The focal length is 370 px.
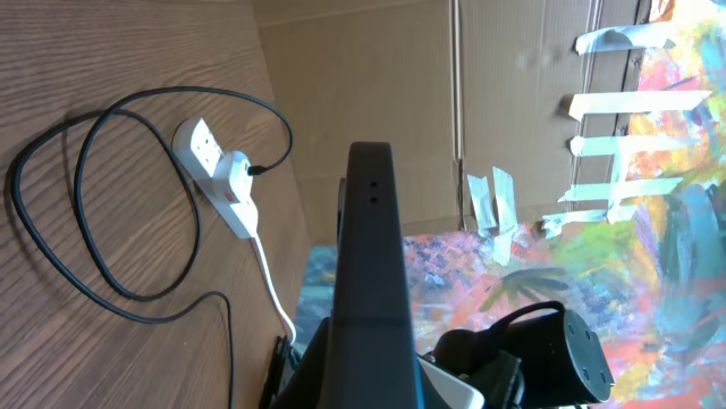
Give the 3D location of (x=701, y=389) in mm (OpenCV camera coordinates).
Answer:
(1292, 703, 1402)

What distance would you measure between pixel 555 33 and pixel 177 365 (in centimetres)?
94.7

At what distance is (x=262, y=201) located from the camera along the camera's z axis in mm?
709

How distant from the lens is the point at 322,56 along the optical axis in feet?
2.796

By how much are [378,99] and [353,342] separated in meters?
0.877

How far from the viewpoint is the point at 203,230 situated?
47.9cm

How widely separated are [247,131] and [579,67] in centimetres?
76.4

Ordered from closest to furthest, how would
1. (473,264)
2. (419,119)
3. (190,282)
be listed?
(190,282), (419,119), (473,264)

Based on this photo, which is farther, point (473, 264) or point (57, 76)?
point (473, 264)

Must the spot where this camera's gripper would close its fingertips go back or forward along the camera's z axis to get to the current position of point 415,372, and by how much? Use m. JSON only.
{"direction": "back", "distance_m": 0.032}

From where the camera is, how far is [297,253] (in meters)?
0.911

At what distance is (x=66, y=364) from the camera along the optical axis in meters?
0.264

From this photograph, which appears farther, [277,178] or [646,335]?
[646,335]

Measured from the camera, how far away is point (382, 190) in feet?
0.340

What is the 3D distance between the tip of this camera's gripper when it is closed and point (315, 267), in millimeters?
1071

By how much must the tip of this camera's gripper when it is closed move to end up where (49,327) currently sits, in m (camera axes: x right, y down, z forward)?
(-0.219, 0.052, 0.160)

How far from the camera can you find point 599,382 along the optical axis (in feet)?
0.753

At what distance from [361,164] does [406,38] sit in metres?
0.812

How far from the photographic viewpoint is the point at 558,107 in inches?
35.57

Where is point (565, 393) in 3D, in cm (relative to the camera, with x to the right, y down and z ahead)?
(12.2, 11.4, 22.0)

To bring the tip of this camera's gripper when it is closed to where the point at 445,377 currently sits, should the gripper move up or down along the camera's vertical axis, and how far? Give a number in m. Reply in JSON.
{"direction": "down", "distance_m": 0.050}

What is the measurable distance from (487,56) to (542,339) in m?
0.771

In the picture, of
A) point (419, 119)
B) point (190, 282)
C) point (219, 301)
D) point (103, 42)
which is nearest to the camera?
point (103, 42)

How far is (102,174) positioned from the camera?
32.0 centimetres

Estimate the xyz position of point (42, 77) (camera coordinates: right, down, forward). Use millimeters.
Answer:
(-241, -95, 274)

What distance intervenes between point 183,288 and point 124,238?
0.104 metres

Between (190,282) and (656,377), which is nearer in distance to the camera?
(190,282)
